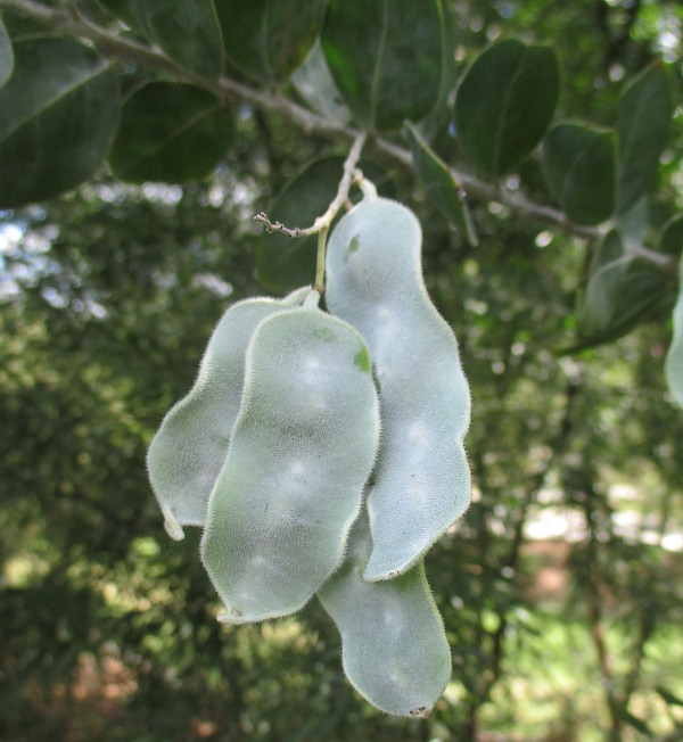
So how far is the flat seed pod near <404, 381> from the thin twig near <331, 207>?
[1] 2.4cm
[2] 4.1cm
[2]
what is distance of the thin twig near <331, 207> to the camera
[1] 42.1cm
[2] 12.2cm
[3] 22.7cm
[3]
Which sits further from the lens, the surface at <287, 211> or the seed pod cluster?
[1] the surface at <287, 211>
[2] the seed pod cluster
[1]
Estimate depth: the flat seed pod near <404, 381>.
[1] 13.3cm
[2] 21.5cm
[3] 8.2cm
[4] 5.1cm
[2]
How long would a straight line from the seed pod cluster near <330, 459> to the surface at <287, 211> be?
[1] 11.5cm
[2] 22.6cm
[1]
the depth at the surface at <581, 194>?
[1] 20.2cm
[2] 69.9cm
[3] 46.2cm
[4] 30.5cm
[4]
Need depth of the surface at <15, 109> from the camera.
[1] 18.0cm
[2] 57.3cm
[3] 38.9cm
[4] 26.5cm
[4]
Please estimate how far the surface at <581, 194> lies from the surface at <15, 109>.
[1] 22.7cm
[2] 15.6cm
[2]
